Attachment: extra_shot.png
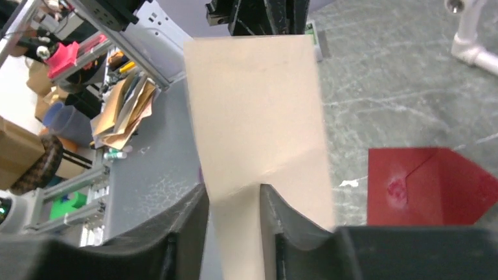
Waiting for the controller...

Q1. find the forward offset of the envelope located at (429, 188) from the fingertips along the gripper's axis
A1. 7 inches

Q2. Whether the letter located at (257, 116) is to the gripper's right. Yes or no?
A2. yes

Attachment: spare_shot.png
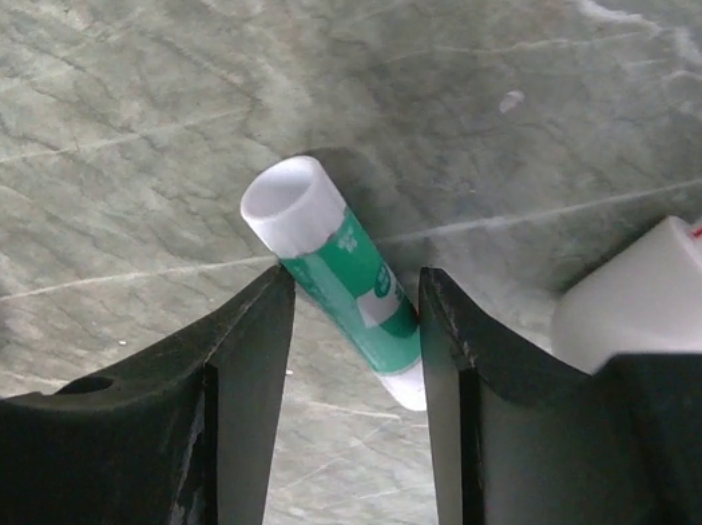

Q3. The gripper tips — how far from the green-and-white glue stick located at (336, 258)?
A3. 1 inch

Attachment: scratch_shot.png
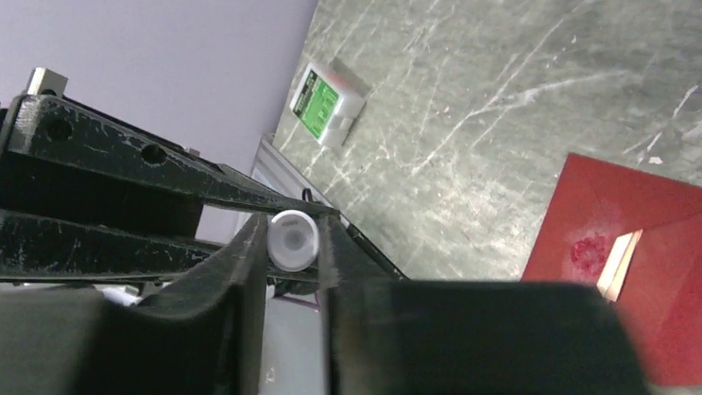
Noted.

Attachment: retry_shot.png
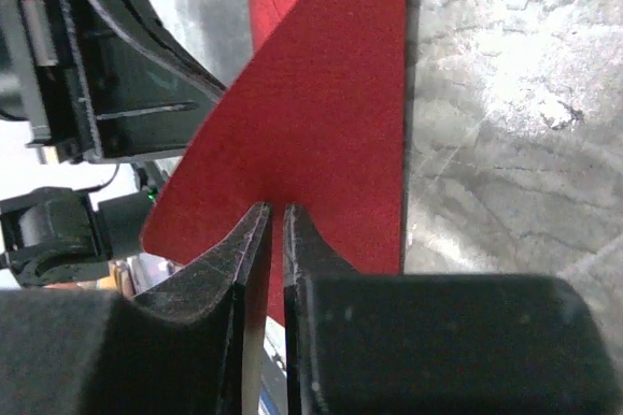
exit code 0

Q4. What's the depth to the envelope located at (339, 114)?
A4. 5 inches

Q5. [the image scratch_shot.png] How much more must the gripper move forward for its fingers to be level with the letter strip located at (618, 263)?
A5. 3 inches

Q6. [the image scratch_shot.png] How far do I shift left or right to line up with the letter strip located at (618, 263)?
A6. right: 11 inches

